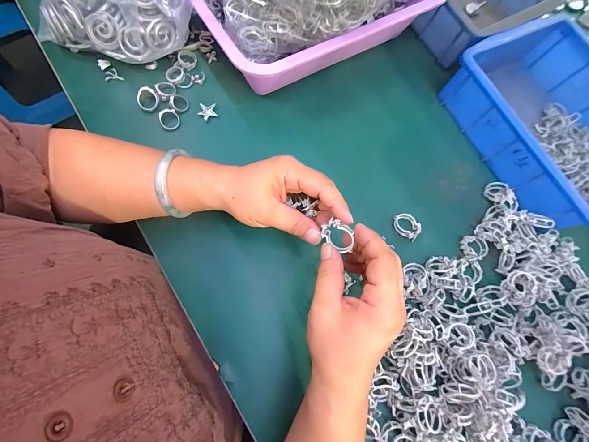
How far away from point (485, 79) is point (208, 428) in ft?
1.462

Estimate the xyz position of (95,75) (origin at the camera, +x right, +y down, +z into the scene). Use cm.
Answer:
(-25.2, -18.5, 35.4)

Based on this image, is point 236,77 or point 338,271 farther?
point 236,77

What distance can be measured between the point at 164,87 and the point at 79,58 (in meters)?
0.121

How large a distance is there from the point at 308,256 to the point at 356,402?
0.149 m

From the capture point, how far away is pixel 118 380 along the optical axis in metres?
0.189

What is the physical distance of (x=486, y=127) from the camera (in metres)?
0.373

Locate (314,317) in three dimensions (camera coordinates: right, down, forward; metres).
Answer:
(0.015, 0.072, 0.227)

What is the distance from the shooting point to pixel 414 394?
29.0 centimetres

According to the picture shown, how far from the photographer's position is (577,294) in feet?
1.131

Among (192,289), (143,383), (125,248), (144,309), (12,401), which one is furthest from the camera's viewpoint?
(192,289)

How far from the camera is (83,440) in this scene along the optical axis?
0.536 ft

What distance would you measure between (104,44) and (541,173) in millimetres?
523

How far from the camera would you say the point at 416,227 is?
1.156 feet

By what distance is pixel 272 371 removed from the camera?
30.4 centimetres

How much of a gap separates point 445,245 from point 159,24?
42.6cm

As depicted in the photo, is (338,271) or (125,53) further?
(125,53)

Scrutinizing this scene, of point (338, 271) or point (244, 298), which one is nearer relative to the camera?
point (338, 271)

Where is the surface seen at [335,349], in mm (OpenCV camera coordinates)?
(28, 89, 214)

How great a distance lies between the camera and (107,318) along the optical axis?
0.199 meters

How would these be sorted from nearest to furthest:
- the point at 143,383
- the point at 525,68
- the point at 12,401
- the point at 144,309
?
1. the point at 12,401
2. the point at 143,383
3. the point at 144,309
4. the point at 525,68

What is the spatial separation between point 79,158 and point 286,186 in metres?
0.195

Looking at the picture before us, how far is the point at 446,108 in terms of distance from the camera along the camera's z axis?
16.71 inches
